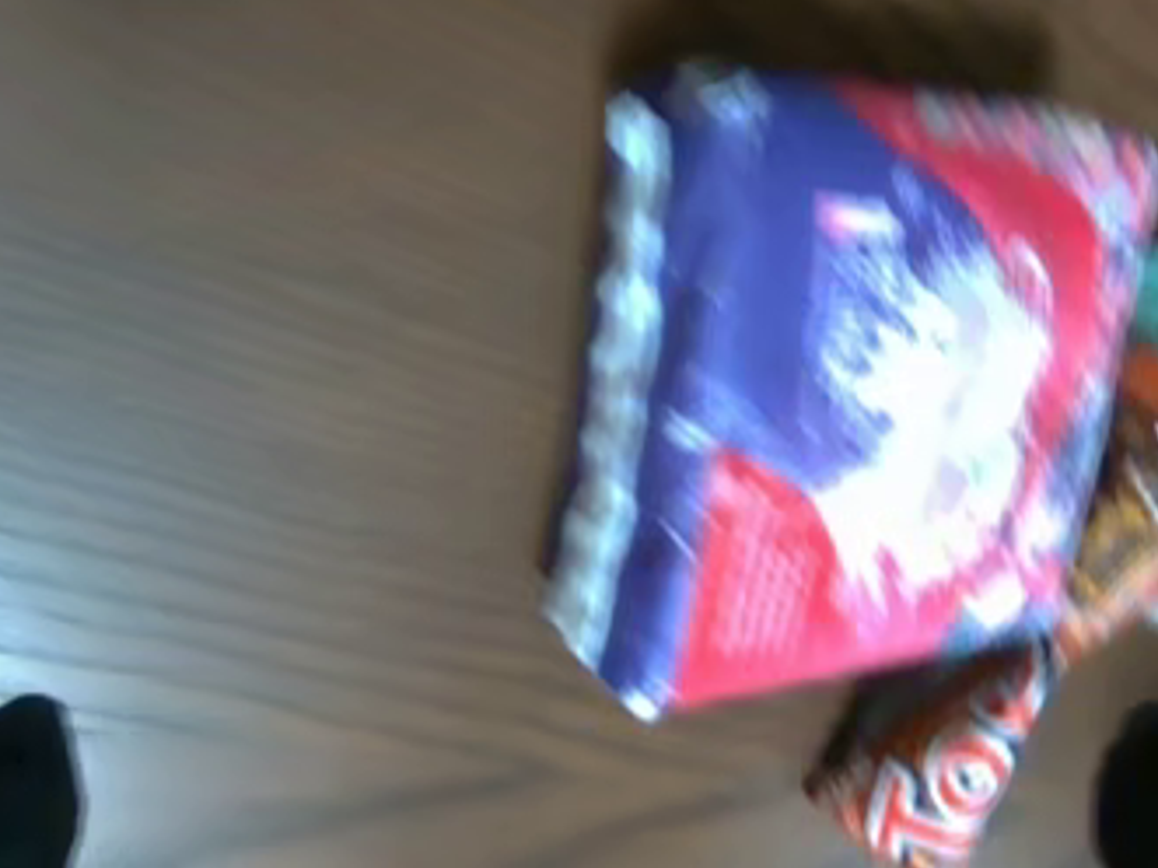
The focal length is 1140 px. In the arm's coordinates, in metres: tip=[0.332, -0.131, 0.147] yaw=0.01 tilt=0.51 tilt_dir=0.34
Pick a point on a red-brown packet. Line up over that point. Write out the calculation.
Red-brown packet: pixel (907, 778)
Spot straight below the gripper: (214, 322)
Offset right in the picture ≈ 0.172 m
Offset up in the picture ≈ -0.147 m
Picture right, in the arm's axes = (cos(yaw), sin(yaw)) = (cos(0.01), sin(0.01)) = (1.000, 0.010)
Picture up, in the arm's axes = (-sin(yaw), cos(yaw)) = (-0.010, 1.000)
Move = offset right × picture right + offset up × picture up = 0.172 × (1.000, 0.010) + (-0.147) × (-0.010, 1.000) = (0.173, -0.145) m
Target = tip + move = (0.332, -0.131) + (0.173, -0.145) = (0.505, -0.276) m
Distance to move = √(0.173² + (-0.145)²) = 0.226 m
Lined up already (within 0.02 m)? 0.226 ≥ 0.02, so no
